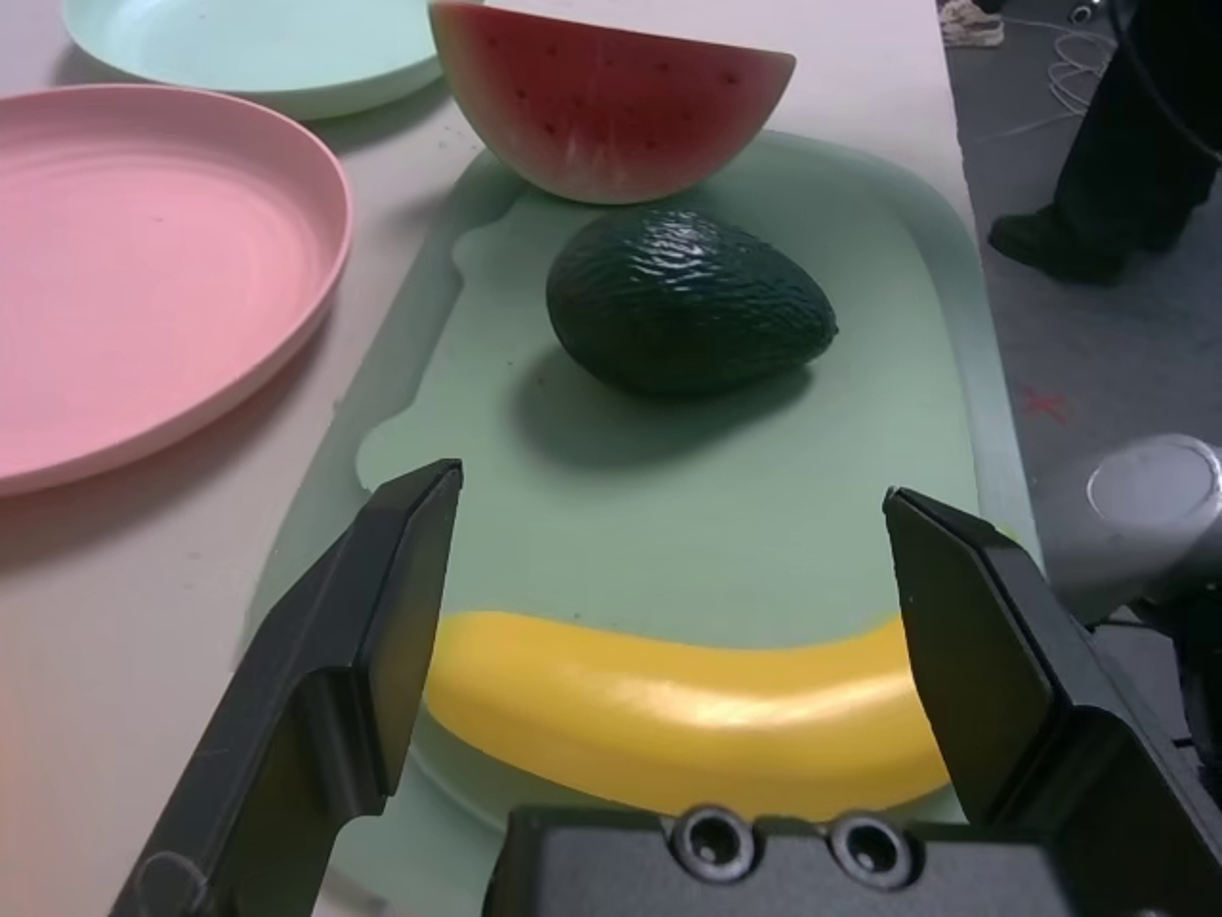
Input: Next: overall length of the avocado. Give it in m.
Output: 0.094
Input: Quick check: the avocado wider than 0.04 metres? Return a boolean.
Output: true
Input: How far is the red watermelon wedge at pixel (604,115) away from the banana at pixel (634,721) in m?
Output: 0.228
